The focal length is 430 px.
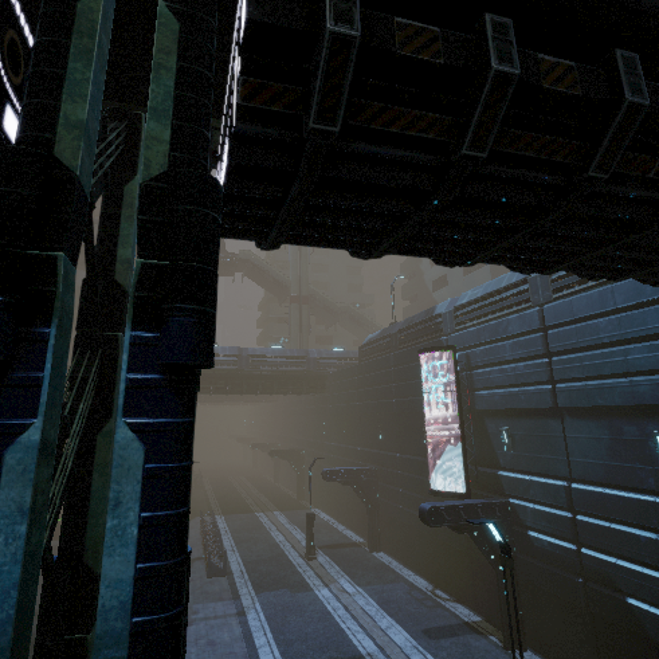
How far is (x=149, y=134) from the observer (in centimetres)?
276

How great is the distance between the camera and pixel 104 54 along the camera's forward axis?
2977 mm

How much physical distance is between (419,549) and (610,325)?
16130mm

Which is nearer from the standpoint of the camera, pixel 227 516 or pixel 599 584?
pixel 599 584

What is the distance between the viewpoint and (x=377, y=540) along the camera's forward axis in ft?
90.8

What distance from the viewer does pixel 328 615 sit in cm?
1898

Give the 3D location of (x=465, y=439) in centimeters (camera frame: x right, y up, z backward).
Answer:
(587, -476, -1954)

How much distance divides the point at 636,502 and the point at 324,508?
98.4ft

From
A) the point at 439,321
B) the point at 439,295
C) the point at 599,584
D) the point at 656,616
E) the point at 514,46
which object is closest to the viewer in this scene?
the point at 514,46

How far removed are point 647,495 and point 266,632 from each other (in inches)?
558

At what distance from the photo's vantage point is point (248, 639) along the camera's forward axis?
664 inches

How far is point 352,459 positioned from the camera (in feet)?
109

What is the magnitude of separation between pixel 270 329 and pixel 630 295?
2083 inches

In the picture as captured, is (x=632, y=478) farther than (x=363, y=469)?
No

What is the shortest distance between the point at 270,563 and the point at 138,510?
26.4 m

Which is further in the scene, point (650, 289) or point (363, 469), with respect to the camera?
point (363, 469)

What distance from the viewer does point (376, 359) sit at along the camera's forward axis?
29310mm

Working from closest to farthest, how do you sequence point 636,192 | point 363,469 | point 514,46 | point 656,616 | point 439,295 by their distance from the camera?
1. point 514,46
2. point 636,192
3. point 656,616
4. point 363,469
5. point 439,295

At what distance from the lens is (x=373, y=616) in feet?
62.3

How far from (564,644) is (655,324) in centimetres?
1096

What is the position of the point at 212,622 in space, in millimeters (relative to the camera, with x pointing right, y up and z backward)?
(-4866, -11969, -18199)

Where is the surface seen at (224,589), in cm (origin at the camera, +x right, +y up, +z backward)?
(-518, -1264, -2153)

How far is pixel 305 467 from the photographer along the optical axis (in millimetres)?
44963
